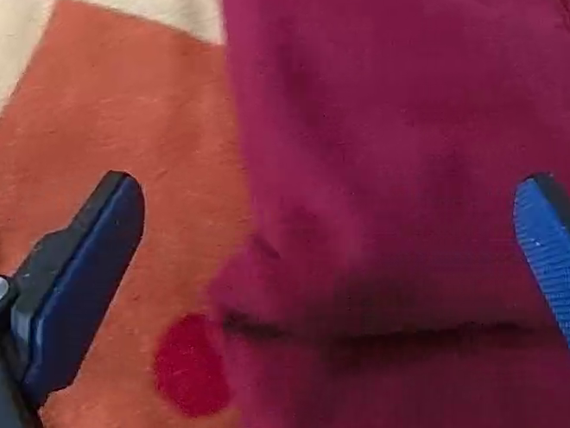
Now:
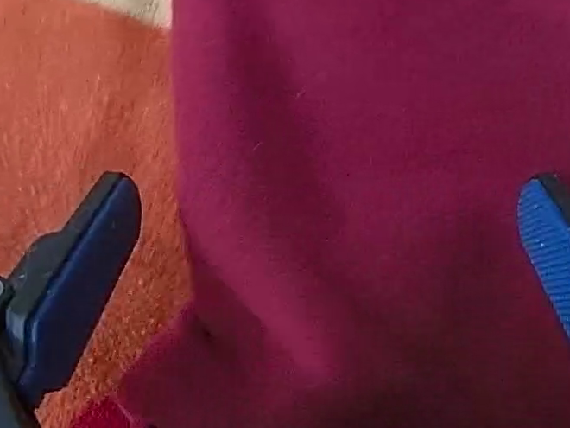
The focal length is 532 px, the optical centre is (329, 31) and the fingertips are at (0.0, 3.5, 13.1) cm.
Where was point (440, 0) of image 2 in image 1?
[416, 14]
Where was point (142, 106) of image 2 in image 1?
[201, 99]
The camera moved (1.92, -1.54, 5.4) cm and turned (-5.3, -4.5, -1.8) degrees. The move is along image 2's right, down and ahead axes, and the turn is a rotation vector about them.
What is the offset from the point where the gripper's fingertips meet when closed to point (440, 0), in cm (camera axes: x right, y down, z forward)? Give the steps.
Same point in image 1: (416, 14)
Lens distortion: small
With the camera's turn undone = (416, 14) rotated by (5.3, 4.5, 1.8) degrees = (462, -33)
Parallax in y = -33 - 0 = -33 px
Pixels from centre = -33 - 31 = -64 px
Depth = (focal length × move down - pixels from centre × move ahead) / parallax = (532 × (-1.54) - (-64) × 5.4) / (-33) = (-819.28 - (-345.6)) / (-33) = -473.68 / (-33) = 14.4 cm
Right of the camera = (x - centre x) × depth / focal length = (440 - 329) × 14.4 / 532 = 3.0 cm
Down from the camera = (y - centre y) × depth / focal length = (0 - 31) × 14.4 / 532 = -0.8 cm
Offset = (right, down, depth) - fingertips = (3.0, -0.8, 14.4) - (0.0, 3.5, 13.1) = (3.0, -4.3, 1.3) cm
Would the fingertips close on that exact spot? no
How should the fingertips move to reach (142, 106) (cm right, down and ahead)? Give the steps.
Same point in image 1: (201, 99)
Lens distortion: small
With the camera's turn undone = (201, 99) rotated by (5.3, 4.5, 1.8) degrees = (244, 45)
Parallax in x = 244 - 142 = 102 px
Pixels from centre = 244 - 329 = -85 px
Depth = (focal length × move right - pixels from centre × move ahead) / parallax = (532 × 1.92 - (-85) × 5.4) / 102 = (1021.44 - (-459)) / 102 = 1480.44 / 102 = 14.5 cm
Right of the camera ≈ -5.4 cm
Down from the camera ≈ 2.1 cm
Offset = (right, down, depth) - fingertips = (-5.4, 2.1, 14.5) - (0.0, 3.5, 13.1) = (-5.4, -1.4, 1.4) cm
Would the fingertips close on that exact spot? no
